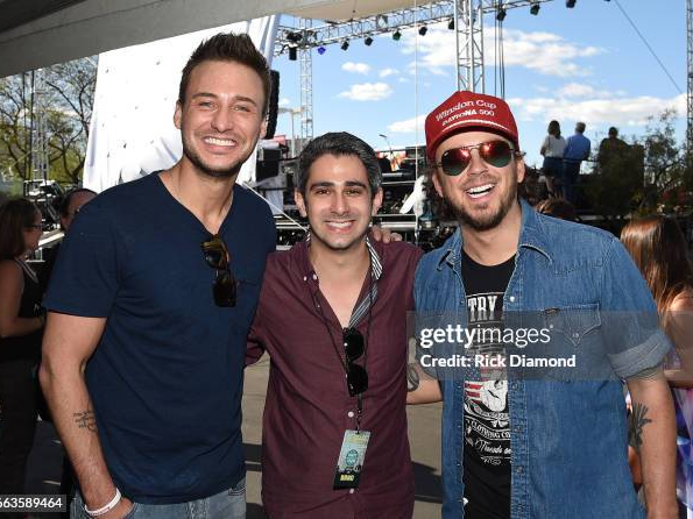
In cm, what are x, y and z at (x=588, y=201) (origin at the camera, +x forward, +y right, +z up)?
(1663, 599, 142)

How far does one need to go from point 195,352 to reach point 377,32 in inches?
1000

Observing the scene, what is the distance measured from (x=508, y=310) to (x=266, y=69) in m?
1.18

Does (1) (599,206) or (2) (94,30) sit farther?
(1) (599,206)

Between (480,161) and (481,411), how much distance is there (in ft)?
2.60

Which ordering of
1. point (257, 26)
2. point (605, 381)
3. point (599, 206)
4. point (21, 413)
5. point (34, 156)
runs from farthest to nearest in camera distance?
point (34, 156) > point (599, 206) > point (257, 26) > point (21, 413) > point (605, 381)

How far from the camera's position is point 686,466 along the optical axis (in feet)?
9.30

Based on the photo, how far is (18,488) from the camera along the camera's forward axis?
402cm

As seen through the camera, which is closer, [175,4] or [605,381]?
[605,381]

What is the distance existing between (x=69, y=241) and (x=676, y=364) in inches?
98.1

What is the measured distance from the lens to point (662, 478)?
191 cm

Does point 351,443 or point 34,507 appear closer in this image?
point 351,443

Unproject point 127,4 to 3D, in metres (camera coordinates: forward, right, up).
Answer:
(4.32, -1.41, 1.65)

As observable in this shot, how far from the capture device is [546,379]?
2.00m

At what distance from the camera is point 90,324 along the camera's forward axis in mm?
1938

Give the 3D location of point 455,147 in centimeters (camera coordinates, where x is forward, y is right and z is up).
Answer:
(221, 36, 37)

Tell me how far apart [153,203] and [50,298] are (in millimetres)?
418

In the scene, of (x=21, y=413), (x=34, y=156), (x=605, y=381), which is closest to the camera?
(x=605, y=381)

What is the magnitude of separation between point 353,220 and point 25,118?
32028 mm

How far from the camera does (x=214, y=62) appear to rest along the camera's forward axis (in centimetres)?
226

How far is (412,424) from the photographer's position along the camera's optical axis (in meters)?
6.21

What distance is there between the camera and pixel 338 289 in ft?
8.15

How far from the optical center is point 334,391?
7.52 ft
